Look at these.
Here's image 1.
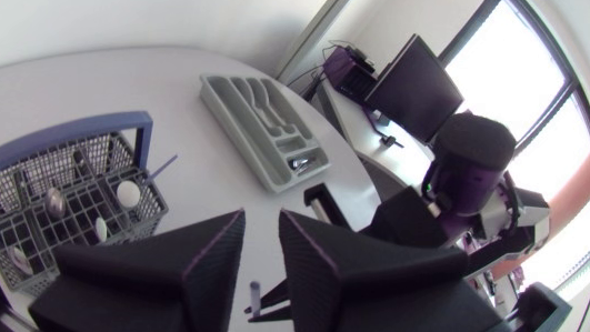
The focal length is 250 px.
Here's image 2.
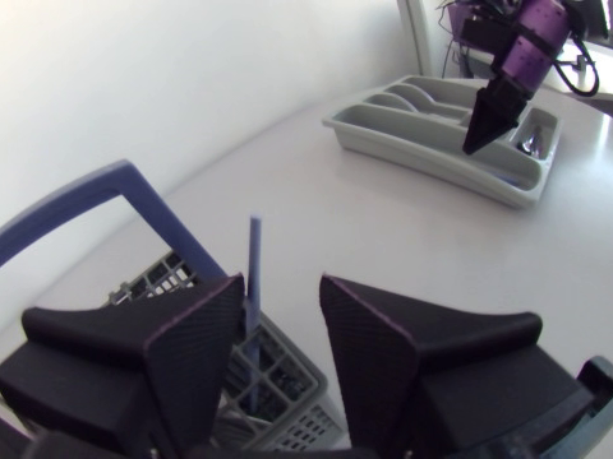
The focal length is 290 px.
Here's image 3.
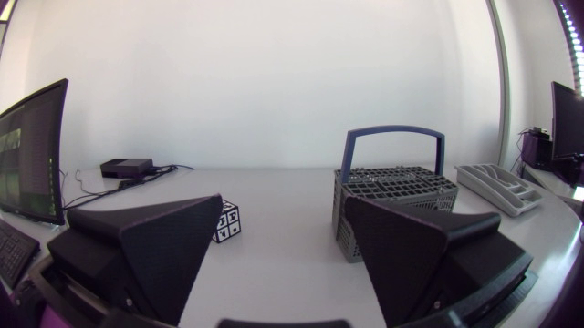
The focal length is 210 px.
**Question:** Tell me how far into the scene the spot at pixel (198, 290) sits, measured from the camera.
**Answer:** ~228 mm.

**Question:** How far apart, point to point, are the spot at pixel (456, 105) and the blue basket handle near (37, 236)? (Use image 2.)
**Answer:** ~642 mm.

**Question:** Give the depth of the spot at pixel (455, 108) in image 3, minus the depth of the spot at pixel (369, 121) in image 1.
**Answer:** -616 mm.

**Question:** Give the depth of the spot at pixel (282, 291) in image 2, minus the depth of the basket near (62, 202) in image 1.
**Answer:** 116 mm.

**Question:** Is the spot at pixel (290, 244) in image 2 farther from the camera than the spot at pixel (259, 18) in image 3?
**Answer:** No.

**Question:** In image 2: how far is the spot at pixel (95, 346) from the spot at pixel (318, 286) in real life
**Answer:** ~257 mm.

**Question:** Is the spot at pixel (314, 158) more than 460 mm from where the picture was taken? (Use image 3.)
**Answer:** Yes.

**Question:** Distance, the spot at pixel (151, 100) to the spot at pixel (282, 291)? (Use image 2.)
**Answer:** ~457 mm.

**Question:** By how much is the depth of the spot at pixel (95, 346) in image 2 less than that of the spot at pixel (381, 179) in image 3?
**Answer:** 306 mm.

